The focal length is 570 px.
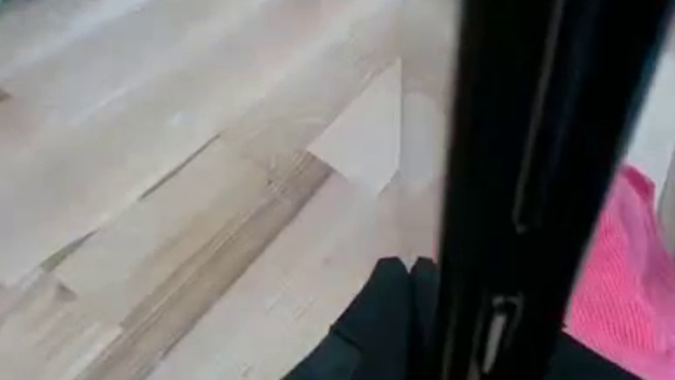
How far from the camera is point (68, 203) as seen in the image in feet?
0.824

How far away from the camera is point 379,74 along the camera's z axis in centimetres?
34.1

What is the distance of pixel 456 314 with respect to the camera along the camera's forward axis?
0.066 metres

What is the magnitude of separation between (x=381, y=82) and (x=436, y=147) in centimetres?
5.4

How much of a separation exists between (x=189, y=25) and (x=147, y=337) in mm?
188

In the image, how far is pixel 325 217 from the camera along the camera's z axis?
27.2cm

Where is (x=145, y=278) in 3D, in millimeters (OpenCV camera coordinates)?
(-78, 36, 238)

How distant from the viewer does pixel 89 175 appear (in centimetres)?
26.1

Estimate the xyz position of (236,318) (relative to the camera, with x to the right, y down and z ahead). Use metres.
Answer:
(-0.041, 0.053, 0.235)

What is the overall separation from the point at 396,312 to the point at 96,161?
0.731ft

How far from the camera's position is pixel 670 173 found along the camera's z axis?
0.340 metres

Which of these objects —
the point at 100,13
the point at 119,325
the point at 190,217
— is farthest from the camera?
the point at 100,13

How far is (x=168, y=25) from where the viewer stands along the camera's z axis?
329 mm

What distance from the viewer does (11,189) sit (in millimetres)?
250

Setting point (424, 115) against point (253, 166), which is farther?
point (424, 115)

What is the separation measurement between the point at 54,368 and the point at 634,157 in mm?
329

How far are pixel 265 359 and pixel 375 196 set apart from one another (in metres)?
0.100

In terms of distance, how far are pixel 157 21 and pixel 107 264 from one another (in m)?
0.156

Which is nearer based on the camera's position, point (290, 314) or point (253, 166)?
point (290, 314)

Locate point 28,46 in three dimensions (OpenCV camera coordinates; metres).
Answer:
(-0.157, -0.073, 0.299)

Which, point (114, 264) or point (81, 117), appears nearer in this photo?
point (114, 264)

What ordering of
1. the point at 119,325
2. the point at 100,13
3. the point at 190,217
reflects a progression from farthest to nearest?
the point at 100,13 → the point at 190,217 → the point at 119,325

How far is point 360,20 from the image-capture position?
14.47 inches
